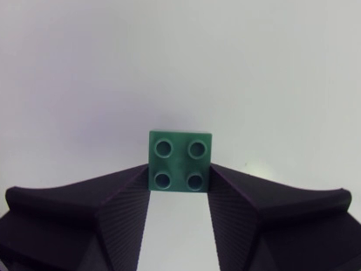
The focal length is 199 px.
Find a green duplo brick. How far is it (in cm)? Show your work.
Pixel: (181, 162)
Endpoints: (148, 160), (210, 163)
Size in pixels = sqrt((210 - 148)**2 + (163 - 160)**2) = 62 px
Real size ~ 3.2 cm
Distance = focal length * real size / size in pixels = 199 * 3.2 / 62 = 10.3 cm
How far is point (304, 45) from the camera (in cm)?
16.8
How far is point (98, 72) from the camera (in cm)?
15.6
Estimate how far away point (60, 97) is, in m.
0.153
